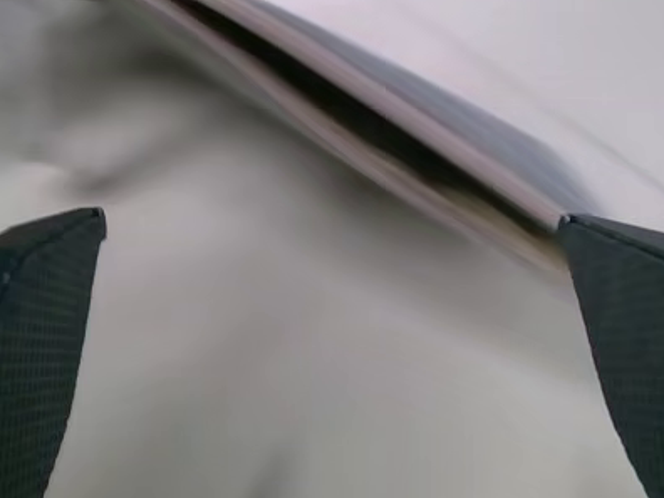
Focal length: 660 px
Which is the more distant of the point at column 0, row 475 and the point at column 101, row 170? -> the point at column 101, row 170
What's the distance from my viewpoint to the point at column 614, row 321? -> about 91 mm
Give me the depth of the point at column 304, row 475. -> about 167 mm
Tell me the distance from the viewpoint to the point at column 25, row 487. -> about 72 mm
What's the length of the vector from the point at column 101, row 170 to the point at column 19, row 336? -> about 143 mm
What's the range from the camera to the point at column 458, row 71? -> about 323 mm
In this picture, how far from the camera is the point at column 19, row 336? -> about 69 mm
